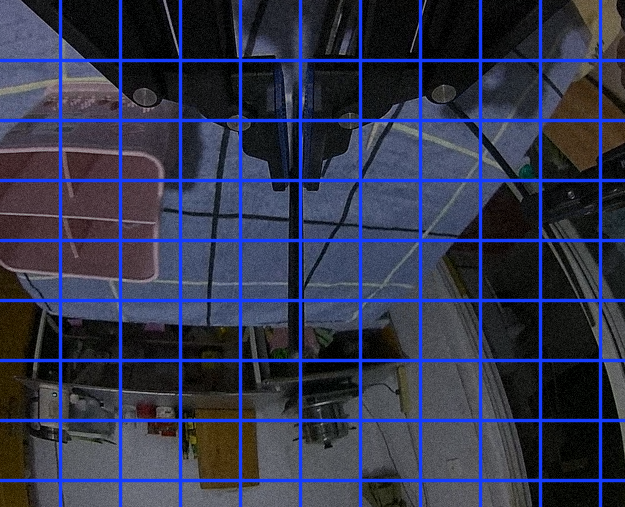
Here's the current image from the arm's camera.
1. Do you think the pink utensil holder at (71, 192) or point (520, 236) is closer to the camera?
the pink utensil holder at (71, 192)
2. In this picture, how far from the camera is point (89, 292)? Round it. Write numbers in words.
forty centimetres
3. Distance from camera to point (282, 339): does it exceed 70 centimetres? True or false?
true
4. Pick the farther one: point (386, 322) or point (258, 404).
point (386, 322)
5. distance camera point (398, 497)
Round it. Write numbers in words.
one hundred twenty-one centimetres
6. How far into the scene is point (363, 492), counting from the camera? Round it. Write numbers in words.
one hundred twenty-nine centimetres
